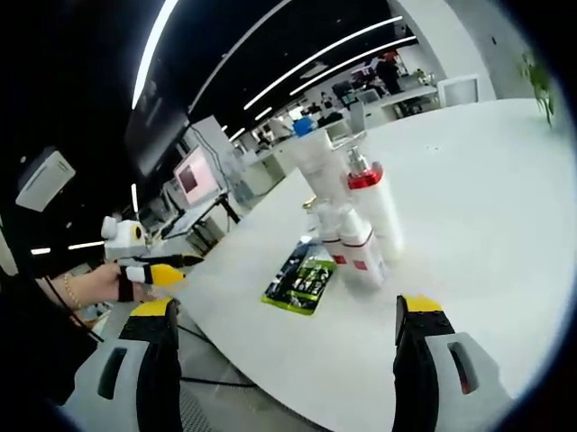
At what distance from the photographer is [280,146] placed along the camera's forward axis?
10.877 feet

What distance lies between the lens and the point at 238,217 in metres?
1.013

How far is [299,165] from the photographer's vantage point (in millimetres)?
234

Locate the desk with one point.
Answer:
(469,207)

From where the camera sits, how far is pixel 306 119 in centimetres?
265.4

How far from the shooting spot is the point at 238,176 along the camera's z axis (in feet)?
13.088

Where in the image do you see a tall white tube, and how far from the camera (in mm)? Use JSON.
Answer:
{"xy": [315, 166], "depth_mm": 222}

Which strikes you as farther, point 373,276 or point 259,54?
point 259,54

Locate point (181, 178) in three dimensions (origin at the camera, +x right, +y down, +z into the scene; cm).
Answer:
(-56.2, -20.9, 91.2)

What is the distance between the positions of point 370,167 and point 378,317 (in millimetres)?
164

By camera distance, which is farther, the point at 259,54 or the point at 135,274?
the point at 259,54

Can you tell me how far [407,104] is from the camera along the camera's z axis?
2339 mm

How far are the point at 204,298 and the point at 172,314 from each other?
38.2 cm

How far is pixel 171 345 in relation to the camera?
6.6cm

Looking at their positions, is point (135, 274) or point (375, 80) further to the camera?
point (375, 80)

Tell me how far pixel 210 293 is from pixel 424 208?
48.6cm

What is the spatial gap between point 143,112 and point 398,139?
1110 millimetres

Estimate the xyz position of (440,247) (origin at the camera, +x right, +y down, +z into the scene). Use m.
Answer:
(0.202, 0.040, 0.187)

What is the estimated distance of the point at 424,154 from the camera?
0.391 meters
